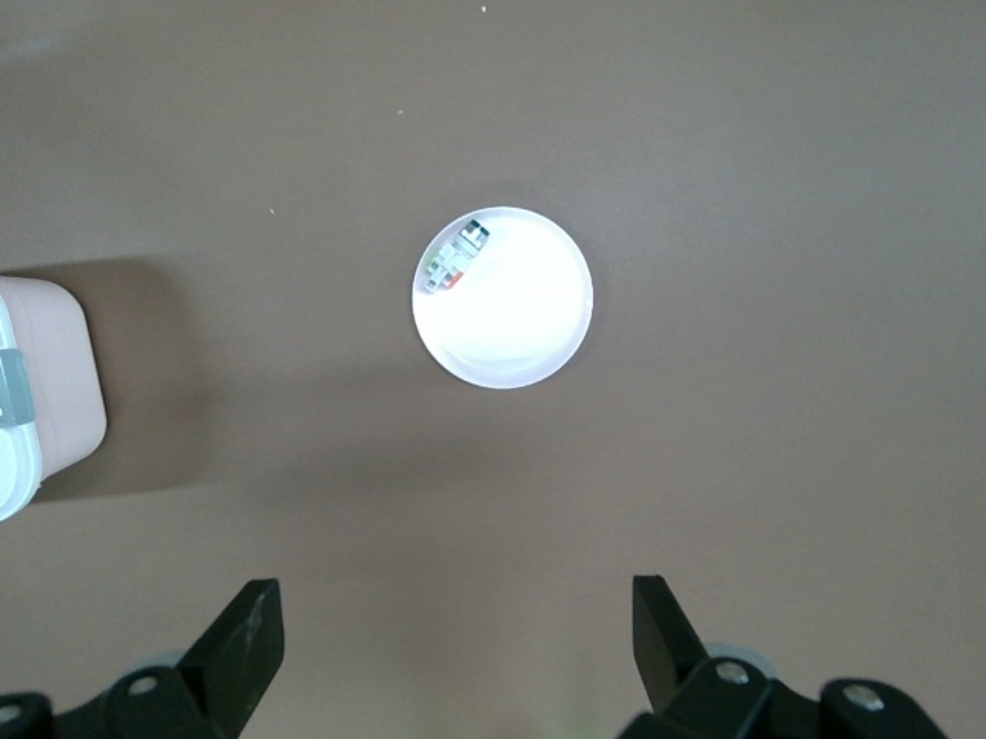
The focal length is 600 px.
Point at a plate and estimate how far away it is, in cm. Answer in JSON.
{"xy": [509, 324], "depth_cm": 62.6}
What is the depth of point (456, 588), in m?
0.68
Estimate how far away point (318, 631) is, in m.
0.69
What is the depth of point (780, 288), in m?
0.62
